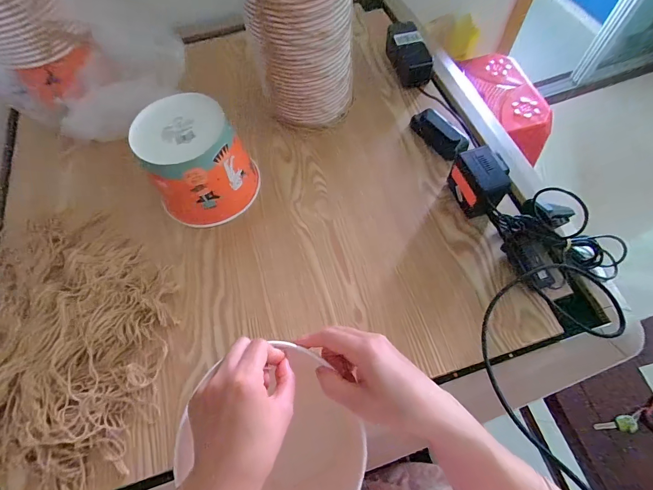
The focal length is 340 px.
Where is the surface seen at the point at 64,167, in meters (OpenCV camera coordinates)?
(-0.473, -0.141, 0.617)

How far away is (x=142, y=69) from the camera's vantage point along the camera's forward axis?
0.71m

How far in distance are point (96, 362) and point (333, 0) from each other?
0.57m

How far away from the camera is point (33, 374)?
1.311 ft

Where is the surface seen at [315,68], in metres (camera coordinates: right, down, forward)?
(-0.017, -0.278, 0.537)

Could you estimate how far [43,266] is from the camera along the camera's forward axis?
48.6 cm

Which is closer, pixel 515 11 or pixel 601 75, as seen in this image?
pixel 515 11

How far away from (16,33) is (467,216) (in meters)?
0.71

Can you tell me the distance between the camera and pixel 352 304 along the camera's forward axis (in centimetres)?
47.7

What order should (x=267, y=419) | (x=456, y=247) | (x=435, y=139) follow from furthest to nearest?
(x=435, y=139) > (x=456, y=247) > (x=267, y=419)

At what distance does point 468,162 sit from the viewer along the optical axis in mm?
488

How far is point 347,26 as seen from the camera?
51.5 cm

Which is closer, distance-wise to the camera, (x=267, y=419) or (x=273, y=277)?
(x=267, y=419)

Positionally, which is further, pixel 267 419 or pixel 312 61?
pixel 312 61

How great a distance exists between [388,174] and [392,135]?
8.7cm

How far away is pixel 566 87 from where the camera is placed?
191.8cm

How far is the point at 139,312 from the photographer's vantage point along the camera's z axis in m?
0.46

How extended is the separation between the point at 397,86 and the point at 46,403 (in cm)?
72.7

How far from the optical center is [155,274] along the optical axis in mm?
500

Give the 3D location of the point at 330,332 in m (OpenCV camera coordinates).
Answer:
(0.004, 0.079, 0.308)

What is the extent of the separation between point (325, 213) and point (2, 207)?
550 mm

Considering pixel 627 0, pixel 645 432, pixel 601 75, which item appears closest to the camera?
pixel 645 432

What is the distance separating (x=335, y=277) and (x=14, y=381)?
40.8 centimetres
